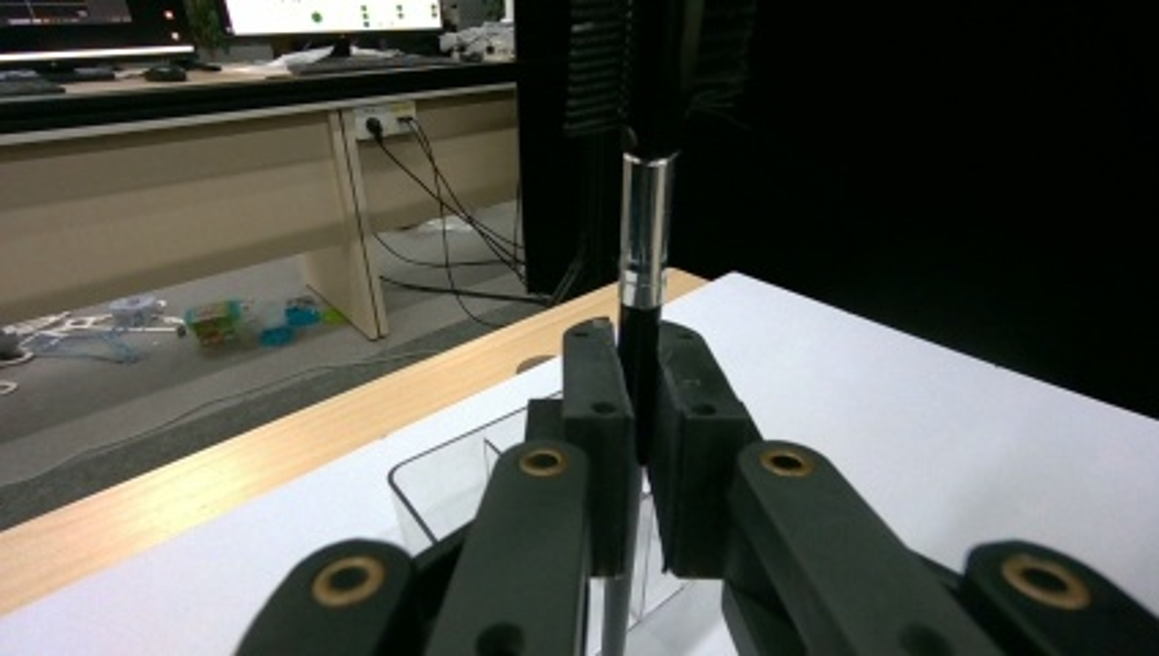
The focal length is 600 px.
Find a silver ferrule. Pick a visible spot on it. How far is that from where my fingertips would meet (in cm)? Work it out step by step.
Where the fingertips would meet: pixel (629, 367), depth ≈ 11.4 cm
Silver ferrule: pixel (646, 211), depth ≈ 8.6 cm
Ahead = object depth - fingertip depth = 8.6 - 11.4 = -2.8 cm
Right of the fingertips ≈ 0.0 cm
Down from the fingertips ≈ -2.4 cm
Distance = √(ahead² + right² + down²) = √((-2.8)² + 0.0² + (-2.4)²) = 3.7 cm
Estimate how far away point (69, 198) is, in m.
1.232
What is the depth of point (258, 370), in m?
1.708
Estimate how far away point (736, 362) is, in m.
0.477
